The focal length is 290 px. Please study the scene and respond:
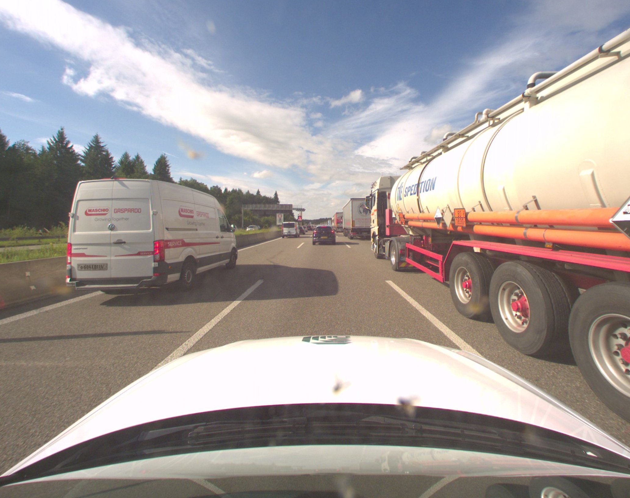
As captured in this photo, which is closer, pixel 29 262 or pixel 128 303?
pixel 128 303

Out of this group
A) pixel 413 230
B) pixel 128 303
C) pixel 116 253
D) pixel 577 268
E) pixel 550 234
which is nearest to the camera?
pixel 577 268

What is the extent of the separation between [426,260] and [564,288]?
5.16 meters

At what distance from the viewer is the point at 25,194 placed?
57.6 metres

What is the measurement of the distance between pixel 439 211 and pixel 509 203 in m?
1.80

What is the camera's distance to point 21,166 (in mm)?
58109

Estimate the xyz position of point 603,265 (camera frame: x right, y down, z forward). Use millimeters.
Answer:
(2308, 124, 2314)

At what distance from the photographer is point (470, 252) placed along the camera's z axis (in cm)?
473

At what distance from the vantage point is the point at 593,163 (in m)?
2.53

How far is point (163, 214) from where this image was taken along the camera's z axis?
6.18m

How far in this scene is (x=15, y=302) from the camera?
6.49 m

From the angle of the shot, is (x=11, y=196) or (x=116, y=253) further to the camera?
(x=11, y=196)

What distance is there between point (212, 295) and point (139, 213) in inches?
88.3

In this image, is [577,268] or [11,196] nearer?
[577,268]

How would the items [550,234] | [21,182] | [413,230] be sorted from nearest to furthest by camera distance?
[550,234] < [413,230] < [21,182]

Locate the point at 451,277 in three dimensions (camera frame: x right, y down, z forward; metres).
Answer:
(2.44, 0.49, 5.24)

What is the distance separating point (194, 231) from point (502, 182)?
6.73 metres

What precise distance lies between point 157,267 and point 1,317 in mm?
2609

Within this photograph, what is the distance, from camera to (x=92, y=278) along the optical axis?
562 centimetres

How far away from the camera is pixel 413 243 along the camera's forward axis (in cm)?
815

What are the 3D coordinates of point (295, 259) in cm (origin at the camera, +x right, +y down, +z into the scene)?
(-89, 42, 1357)

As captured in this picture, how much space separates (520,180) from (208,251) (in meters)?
7.42

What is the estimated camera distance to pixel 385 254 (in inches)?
442
